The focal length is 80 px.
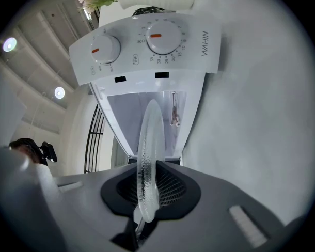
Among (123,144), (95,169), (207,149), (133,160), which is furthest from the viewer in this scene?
(95,169)

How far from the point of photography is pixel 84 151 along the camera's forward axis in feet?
7.73

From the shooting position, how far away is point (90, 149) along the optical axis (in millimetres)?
2403

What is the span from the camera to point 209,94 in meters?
0.14

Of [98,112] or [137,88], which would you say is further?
[98,112]

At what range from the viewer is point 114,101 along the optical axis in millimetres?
178

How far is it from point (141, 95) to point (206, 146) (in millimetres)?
400

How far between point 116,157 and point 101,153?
0.60 m

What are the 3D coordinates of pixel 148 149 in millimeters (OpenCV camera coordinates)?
(-12, 30, 97)

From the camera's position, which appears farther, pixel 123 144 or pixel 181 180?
pixel 123 144

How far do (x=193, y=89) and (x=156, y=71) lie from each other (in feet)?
0.25

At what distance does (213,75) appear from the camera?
0.12m

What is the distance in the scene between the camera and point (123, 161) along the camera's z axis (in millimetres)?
3294

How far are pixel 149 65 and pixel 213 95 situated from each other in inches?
5.03

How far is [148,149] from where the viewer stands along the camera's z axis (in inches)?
3.84

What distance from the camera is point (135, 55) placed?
0.258 ft

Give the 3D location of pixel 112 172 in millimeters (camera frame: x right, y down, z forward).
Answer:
(-47, 49, 68)
